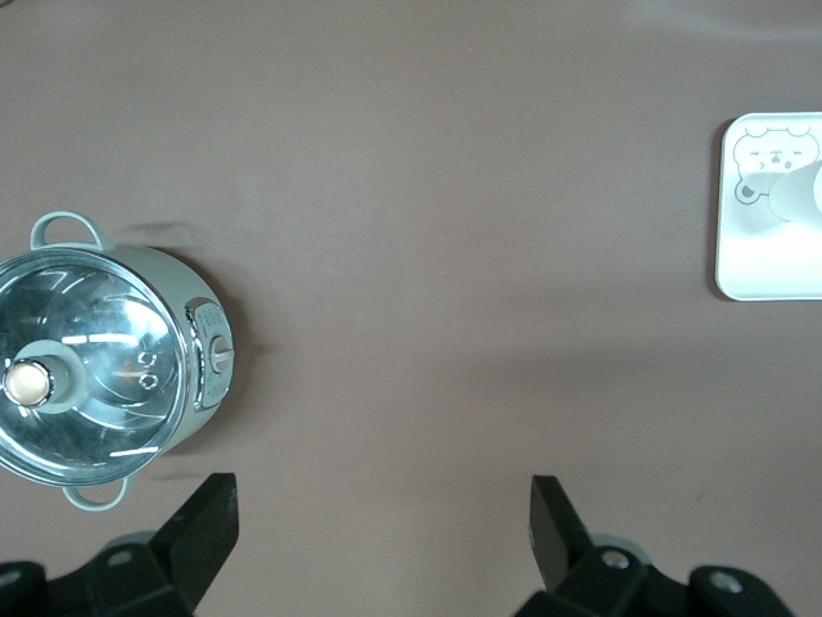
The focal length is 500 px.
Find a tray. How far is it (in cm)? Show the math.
Position in the image: (758, 262)
Edge pixels: (768, 113), (768, 300)
Span in the image = 300 - 113 = 187 px
Actual span ≈ 22.2 cm
Distance = focal length × actual span / span in the image = 500 × 22.2 / 187 = 59.4 cm
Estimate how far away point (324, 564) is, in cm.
65.4
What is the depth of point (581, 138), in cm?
59.5
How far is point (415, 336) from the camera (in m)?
0.62
